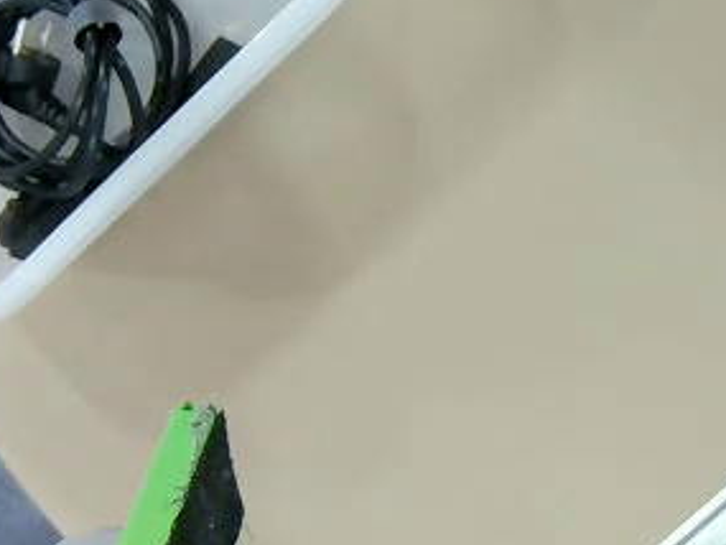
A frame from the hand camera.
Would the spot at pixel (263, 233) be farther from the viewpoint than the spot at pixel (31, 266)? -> yep
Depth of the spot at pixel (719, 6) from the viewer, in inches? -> ~19 inches
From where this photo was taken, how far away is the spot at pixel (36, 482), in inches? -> ~20 inches
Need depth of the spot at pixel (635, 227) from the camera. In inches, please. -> ~19 inches
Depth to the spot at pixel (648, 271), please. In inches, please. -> ~19 inches
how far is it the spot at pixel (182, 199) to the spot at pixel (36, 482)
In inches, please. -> ~7 inches
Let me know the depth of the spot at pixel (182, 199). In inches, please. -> ~20 inches
